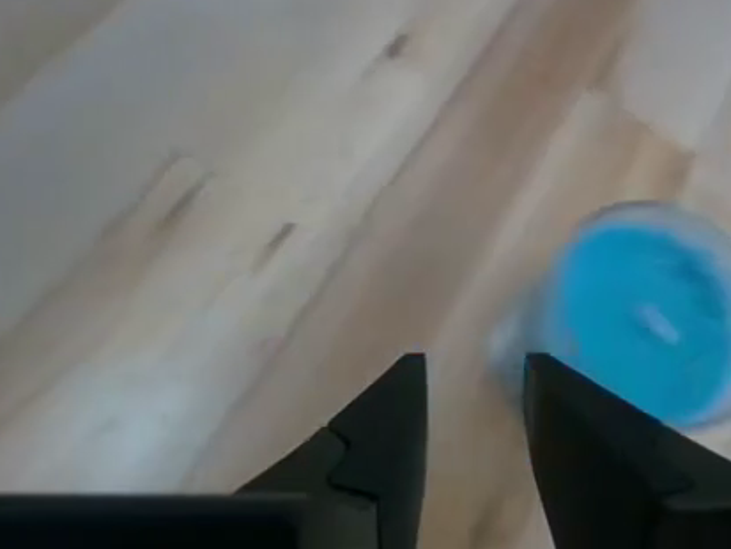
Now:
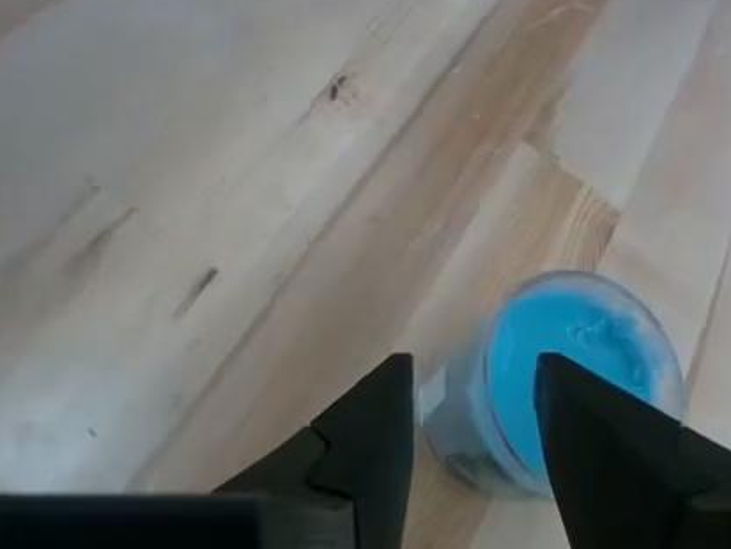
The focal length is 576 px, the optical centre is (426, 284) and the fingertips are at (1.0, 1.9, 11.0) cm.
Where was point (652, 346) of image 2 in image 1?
out of view
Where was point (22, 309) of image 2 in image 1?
[116, 270]
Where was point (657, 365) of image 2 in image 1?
out of view
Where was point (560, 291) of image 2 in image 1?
[634, 224]
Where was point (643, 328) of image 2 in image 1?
[723, 263]
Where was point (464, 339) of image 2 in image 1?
[534, 281]
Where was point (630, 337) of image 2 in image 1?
[710, 270]
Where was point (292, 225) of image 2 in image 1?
[363, 178]
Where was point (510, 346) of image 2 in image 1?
[584, 277]
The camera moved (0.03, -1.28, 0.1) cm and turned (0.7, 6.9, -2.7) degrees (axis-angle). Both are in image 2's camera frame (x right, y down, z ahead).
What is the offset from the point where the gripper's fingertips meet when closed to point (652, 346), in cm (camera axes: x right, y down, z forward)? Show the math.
Match in image 1: out of view, so can't triangulate
Estimated depth ≈ 13.5 cm
Right of the camera = (x − centre x) × depth / focal length = (652 − 426) × 13.5 / 576 = 5.3 cm
Down from the camera = (y − centre y) × depth / focal length = (346 − 284) × 13.5 / 576 = 1.5 cm
From the fingertips = (right, down, depth) − fingertips = (5.3, 1.5, 13.5) − (1.0, 1.9, 11.0) = (4.3, -0.4, 2.5) cm
Between the fingers? no
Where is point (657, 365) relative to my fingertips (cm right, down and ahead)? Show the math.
Match in image 1: out of view, so can't triangulate
Estimated depth ≈ 13.4 cm
Right of the camera = (x − centre x) × depth / focal length = (657 − 426) × 13.4 / 576 = 5.4 cm
Down from the camera = (y − centre y) × depth / focal length = (365 − 284) × 13.4 / 576 = 1.9 cm
From the fingertips = (right, down, depth) − fingertips = (5.4, 1.9, 13.4) − (1.0, 1.9, 11.0) = (4.4, 0.0, 2.4) cm
Between the fingers? no
